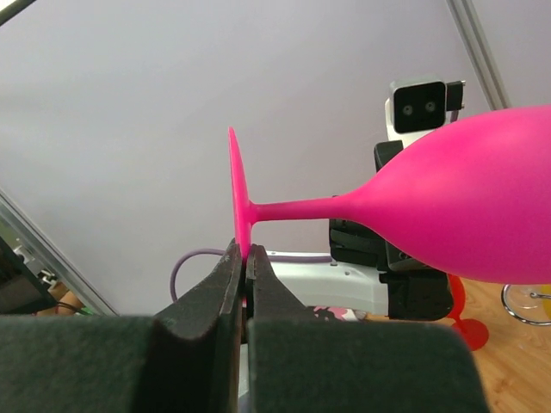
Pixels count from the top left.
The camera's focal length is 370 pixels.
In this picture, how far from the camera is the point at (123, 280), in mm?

822 millimetres.

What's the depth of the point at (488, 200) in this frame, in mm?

143 millimetres.

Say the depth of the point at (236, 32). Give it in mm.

730 millimetres.

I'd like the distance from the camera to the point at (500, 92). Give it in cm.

86.4 centimetres.

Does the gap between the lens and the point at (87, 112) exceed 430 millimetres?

Yep.

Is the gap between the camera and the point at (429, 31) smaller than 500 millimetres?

Nope.

